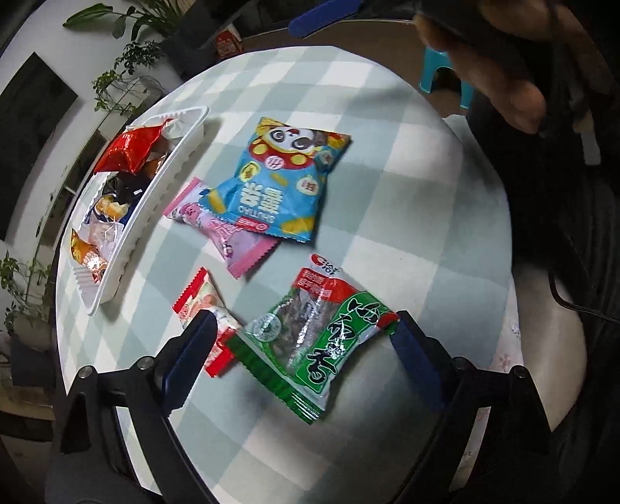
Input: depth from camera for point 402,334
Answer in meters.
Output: ~0.098 m
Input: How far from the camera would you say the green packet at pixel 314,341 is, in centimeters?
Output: ~11.3 cm
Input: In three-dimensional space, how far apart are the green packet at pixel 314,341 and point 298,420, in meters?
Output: ~0.055 m
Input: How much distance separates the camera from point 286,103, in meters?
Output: ~0.222 m
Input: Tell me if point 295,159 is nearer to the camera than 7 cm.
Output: nope
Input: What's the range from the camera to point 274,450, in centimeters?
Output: ~11.0 cm
